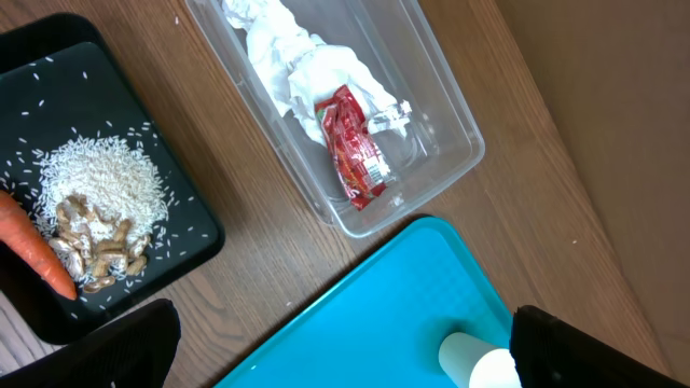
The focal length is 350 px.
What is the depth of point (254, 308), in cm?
40.5
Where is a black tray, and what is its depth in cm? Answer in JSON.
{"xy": [92, 102], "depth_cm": 35.8}
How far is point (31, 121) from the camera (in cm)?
34.4
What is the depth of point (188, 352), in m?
0.38
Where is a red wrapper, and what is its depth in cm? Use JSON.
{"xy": [362, 168], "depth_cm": 39.7}
